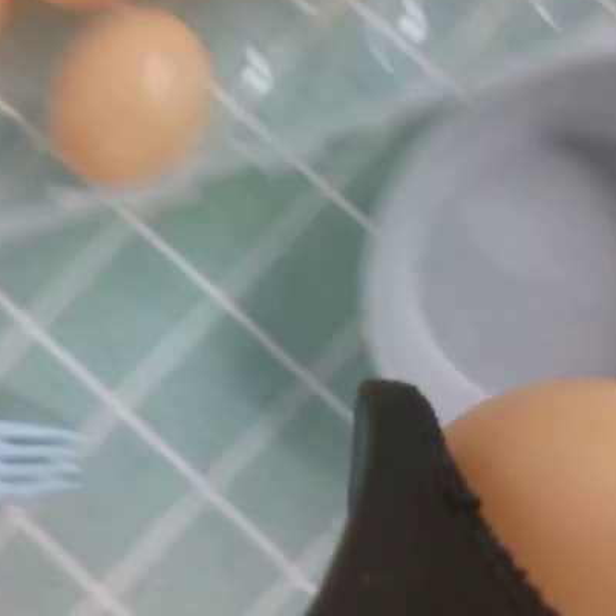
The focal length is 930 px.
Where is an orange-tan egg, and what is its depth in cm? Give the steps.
Location: (131, 95)
Endpoints: (131, 9), (131, 183)
Size in the image = 183 - 9 = 174 px
True size ≈ 4.7 cm
Depth = focal length * true size / size in the image = 930 * 4.7 / 174 = 25.1 cm
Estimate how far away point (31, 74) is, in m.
0.29
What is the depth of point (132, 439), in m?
0.29
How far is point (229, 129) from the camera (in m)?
0.29
